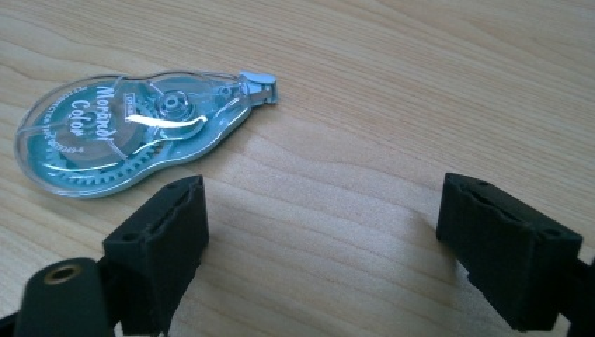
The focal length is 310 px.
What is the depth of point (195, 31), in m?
0.15
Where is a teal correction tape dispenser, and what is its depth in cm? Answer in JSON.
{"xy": [129, 129], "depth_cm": 10.9}
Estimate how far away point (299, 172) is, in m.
0.12
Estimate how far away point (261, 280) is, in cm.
9.7
